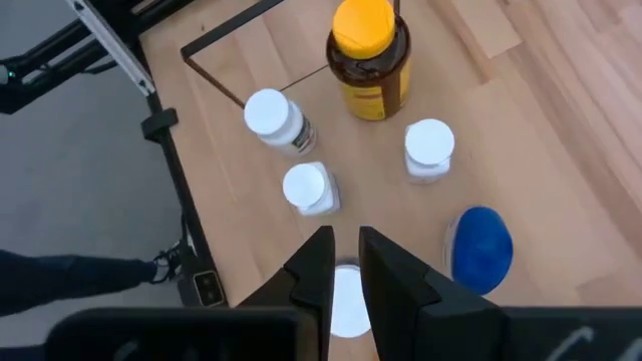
Q1. If I tell a helper to swap the white-capped bottle near (277,121) with the blue cap near (483,242), in which direction would they carry the blue cap near (483,242) across the image, right or left?
[A] left
[B] right
A1. A

Q2. Pulling the blue cap near (483,242) toward the side edge of the photo it's closest to: right or left?
[A] left
[B] right
A2. B

Q3. Hauling the white cap near (428,134) over to the white-capped bottle near (277,121), which side of the white cap near (428,134) is the leading side, right or left?
[A] left
[B] right
A3. A

